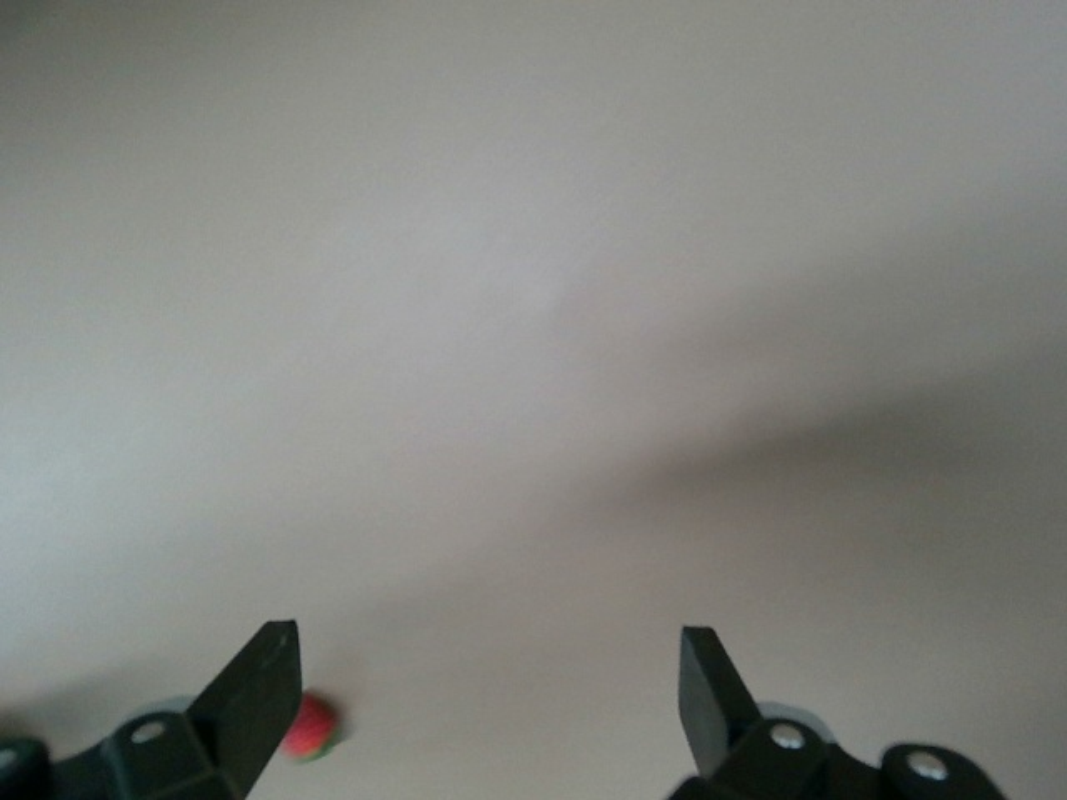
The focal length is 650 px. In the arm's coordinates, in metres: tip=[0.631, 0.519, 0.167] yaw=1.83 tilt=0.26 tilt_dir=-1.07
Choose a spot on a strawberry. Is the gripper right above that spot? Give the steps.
Strawberry: at (312, 729)
Spot straight below the gripper: (598, 459)
Error right in the picture ≈ -0.178 m
Error up in the picture ≈ -0.180 m
Picture right, in the arm's axes = (cos(yaw), sin(yaw)) = (cos(1.83), sin(1.83)) = (-0.256, 0.967)
Picture up, in the arm's axes = (-sin(yaw), cos(yaw)) = (-0.967, -0.256)
Move = error right × picture right + error up × picture up = -0.178 × (-0.256, 0.967) + (-0.180) × (-0.967, -0.256) = (0.220, -0.126) m
Target = tip + move = (0.631, 0.519) + (0.220, -0.126) = (0.851, 0.393) m
Length of the move = √(0.220² + (-0.126)²) = 0.254 m
Lined up (within 0.02 m)? 0.254 ≥ 0.02, so no
